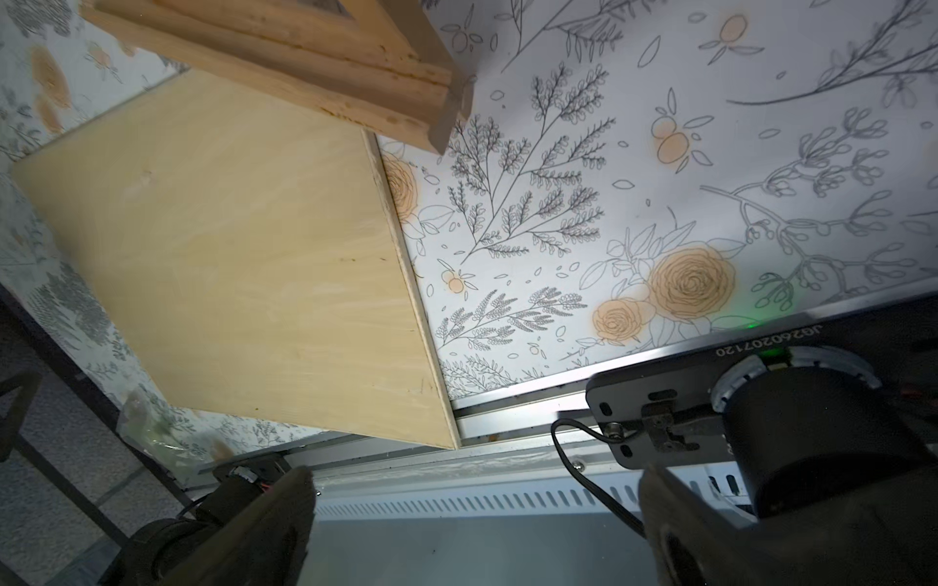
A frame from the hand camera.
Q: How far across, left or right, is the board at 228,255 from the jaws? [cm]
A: left: 21.7
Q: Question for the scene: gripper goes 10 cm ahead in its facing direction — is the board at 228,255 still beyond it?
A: Yes
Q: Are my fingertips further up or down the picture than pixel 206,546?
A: Up
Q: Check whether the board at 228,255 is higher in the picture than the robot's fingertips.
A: Yes
